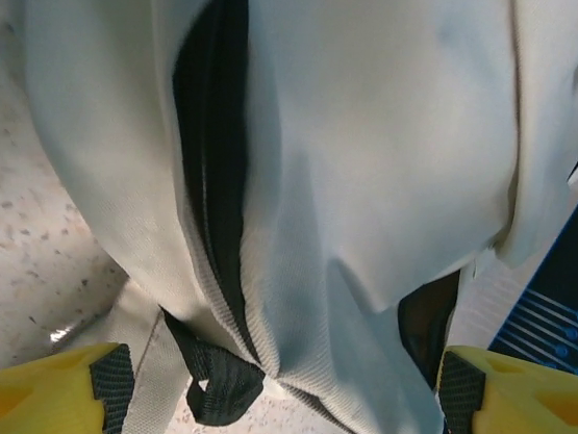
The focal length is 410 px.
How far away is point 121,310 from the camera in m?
0.161

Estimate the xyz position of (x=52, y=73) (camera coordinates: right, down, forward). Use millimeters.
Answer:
(-60, -36, 100)

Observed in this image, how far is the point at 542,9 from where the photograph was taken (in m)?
0.153

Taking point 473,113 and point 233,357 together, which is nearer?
point 233,357

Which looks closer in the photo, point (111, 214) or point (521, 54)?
point (111, 214)

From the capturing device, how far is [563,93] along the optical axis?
0.178 meters

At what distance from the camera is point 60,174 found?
0.109 m

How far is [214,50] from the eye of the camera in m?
0.081

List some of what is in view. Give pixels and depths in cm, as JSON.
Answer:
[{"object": "zip", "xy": [210, 176], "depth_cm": 8.1}]

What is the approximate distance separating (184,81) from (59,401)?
62 millimetres

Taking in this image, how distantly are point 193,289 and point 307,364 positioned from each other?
0.049 metres

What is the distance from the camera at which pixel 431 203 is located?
18.2 centimetres

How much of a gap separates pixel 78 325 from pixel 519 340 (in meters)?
0.828

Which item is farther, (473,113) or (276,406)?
(276,406)

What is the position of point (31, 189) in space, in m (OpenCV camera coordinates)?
(-0.081, -0.008, 0.124)

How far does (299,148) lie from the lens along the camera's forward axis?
5.00 inches

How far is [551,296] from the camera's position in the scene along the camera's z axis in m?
0.779
